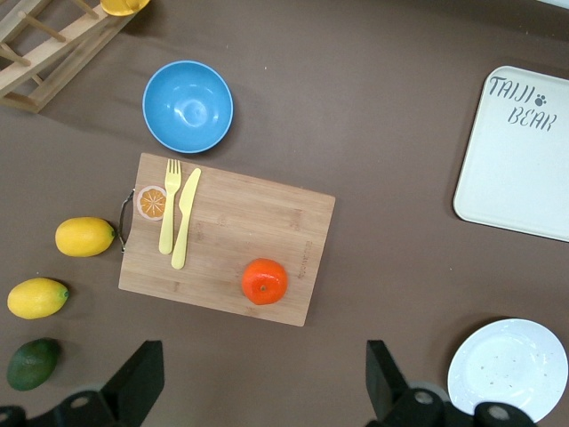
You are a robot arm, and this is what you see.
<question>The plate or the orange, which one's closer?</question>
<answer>Looking at the orange and the plate, the camera sits closer to the orange.</answer>
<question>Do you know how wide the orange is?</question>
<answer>A gripper closing on the orange needs an opening of about 74 millimeters.</answer>
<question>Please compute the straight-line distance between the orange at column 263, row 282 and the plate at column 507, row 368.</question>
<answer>The distance of the orange from the plate is about 502 millimeters.</answer>
